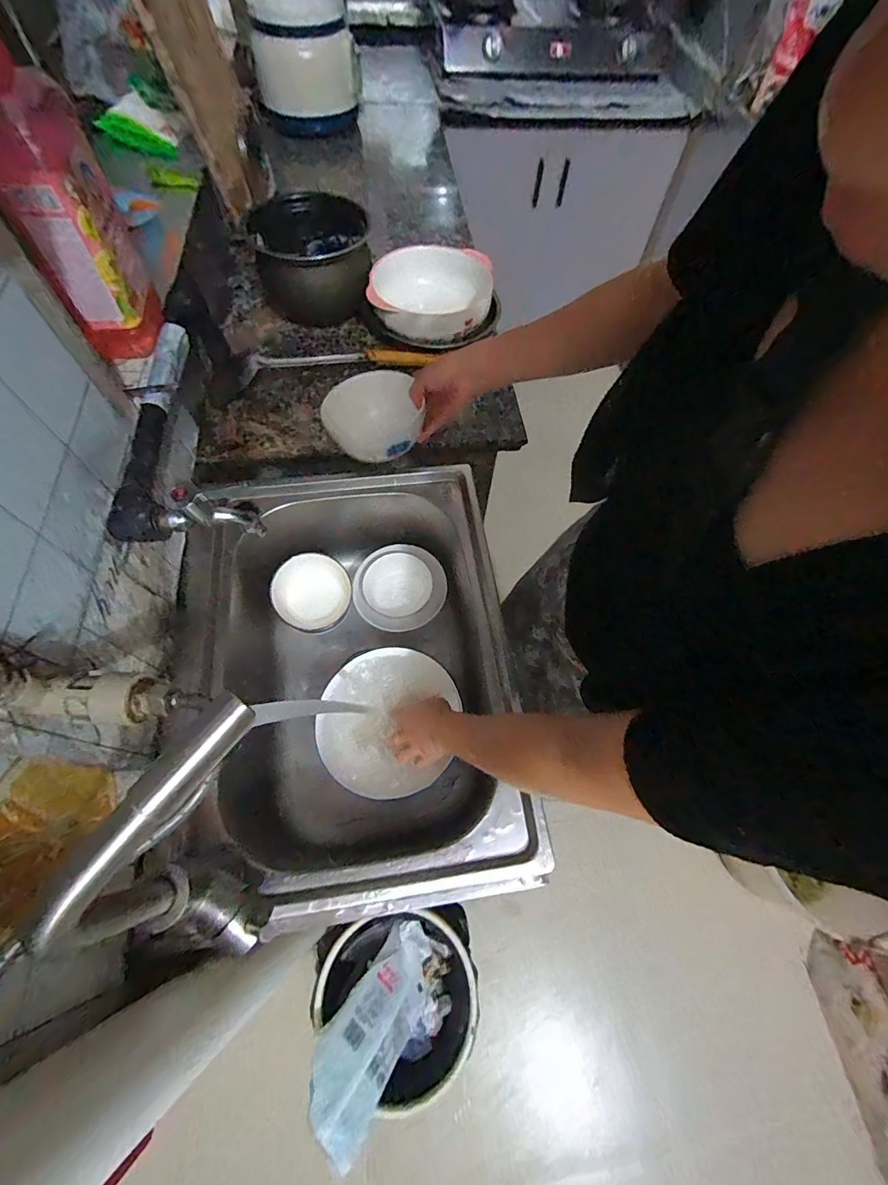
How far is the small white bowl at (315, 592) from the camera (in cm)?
67.0
